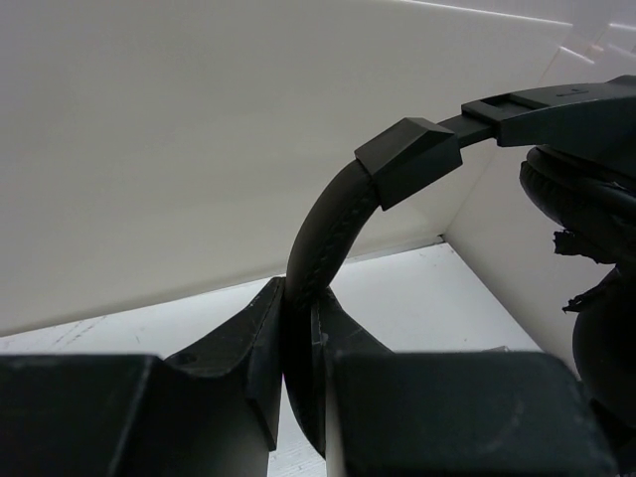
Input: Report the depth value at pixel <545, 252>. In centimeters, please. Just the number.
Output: 87.8
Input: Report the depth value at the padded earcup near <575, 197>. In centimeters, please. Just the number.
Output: 10.9
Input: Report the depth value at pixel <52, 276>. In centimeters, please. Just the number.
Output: 59.8
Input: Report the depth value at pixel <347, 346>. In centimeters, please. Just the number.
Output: 8.3
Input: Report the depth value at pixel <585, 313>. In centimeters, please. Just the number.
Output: 15.8
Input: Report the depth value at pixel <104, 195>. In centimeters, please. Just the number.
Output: 54.2
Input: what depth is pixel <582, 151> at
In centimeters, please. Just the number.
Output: 10.4
